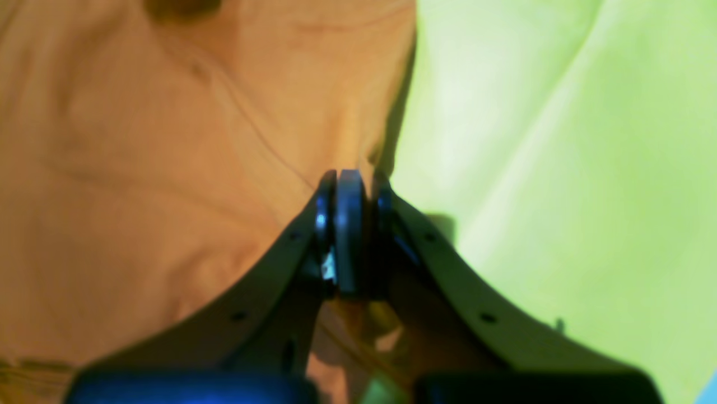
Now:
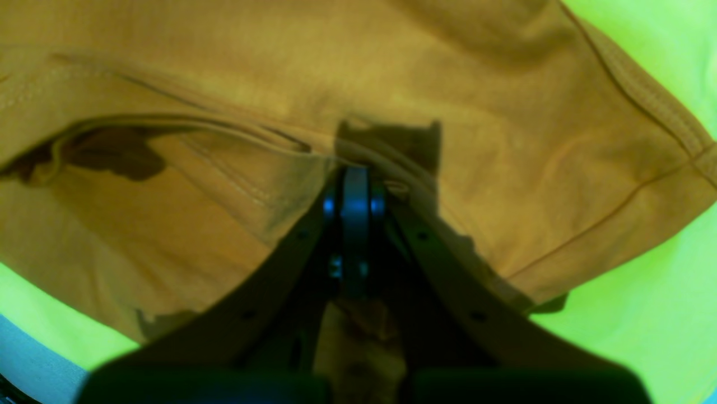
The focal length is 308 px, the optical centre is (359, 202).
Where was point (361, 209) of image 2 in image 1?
moved
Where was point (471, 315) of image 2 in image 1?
on the gripper
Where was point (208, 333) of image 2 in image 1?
on the gripper
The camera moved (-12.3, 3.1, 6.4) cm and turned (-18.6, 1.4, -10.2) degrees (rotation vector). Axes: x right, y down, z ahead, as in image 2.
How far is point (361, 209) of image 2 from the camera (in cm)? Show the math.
Same point in image 1: it moved, so can't triangulate
Depth ≈ 9.3 cm
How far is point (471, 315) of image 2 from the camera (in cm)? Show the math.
Same point in image 1: it moves with the camera, so can't triangulate
Depth ≈ 5.8 cm
